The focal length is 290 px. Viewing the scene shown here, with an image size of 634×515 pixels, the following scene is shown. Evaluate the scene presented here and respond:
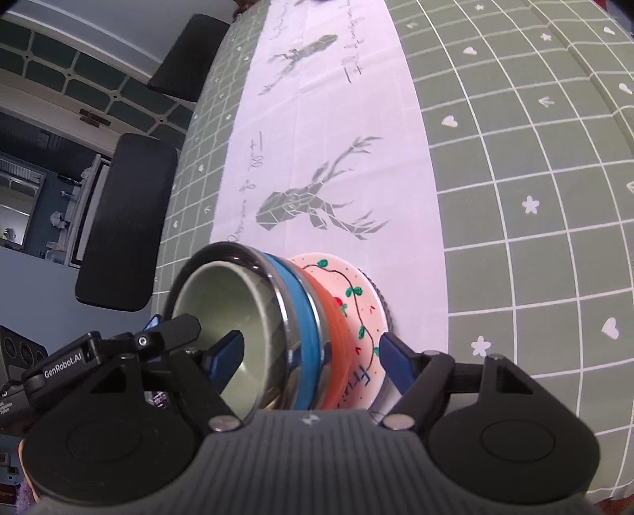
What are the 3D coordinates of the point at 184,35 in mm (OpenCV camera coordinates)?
(-407, -734, 655)

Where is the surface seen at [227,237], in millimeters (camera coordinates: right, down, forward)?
(-110, -39, 371)

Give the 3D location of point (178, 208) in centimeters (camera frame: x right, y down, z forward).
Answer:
(-24.3, -10.6, 49.3)

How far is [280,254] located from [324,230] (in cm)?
5.6

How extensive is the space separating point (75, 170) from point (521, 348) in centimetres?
259.7

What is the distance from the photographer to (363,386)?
19.1 centimetres

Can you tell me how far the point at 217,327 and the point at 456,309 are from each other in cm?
16.1

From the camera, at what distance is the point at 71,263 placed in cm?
138.8

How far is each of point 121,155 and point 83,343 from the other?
623mm

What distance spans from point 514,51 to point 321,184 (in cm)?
26.3

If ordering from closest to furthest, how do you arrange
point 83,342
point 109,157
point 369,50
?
1. point 83,342
2. point 369,50
3. point 109,157

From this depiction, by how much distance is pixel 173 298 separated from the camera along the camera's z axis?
175mm

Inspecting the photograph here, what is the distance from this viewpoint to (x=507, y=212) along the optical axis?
0.596ft

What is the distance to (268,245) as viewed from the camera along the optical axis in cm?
32.0

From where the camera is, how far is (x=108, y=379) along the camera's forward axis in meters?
0.07

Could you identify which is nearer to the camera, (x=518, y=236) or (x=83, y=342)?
(x=83, y=342)

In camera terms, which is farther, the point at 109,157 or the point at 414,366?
the point at 109,157

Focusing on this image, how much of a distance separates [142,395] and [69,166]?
8.190ft

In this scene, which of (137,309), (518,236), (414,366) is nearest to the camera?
(414,366)

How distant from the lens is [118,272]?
52.8 centimetres

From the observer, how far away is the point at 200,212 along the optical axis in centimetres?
43.6

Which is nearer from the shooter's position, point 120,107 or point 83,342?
point 83,342

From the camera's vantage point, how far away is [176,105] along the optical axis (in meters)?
1.42
